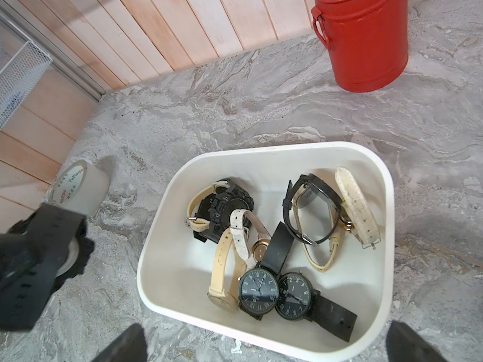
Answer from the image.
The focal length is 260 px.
Prompt: The storage box seen at (173,274), relative to the gripper: left side or right side?
Response: The storage box seen at (173,274)? left.

Prompt: How much lateral travel brings the tool tip in line with the black watch seen at (302,304)?
Response: Estimate: 0.028 metres right.

Prompt: Estimate how far from the lens the storage box seen at (173,274) is.
Response: Around 0.305 metres.

Prompt: Does the TCP fall short of the black watch seen at (302,304) after 0.09 metres along its heading? Return a boolean.
Response: True

